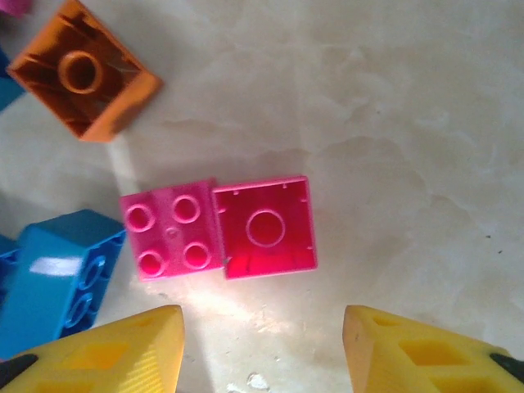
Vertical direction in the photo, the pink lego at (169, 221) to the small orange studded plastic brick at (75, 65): up.
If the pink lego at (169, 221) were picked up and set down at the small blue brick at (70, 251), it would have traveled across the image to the left.
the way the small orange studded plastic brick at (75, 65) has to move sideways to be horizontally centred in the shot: right.
